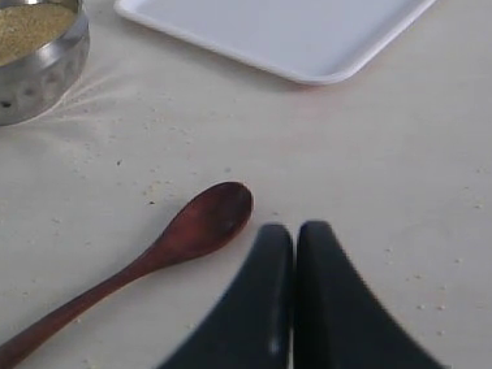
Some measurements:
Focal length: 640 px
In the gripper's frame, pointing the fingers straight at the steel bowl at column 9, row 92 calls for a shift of 18.6 centimetres left and 7.4 centimetres down.
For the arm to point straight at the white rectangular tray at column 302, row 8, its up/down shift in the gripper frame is 4.8 centimetres down.
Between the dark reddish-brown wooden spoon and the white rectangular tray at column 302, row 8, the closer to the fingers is the dark reddish-brown wooden spoon.
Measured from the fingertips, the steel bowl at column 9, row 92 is 36.2 centimetres away.
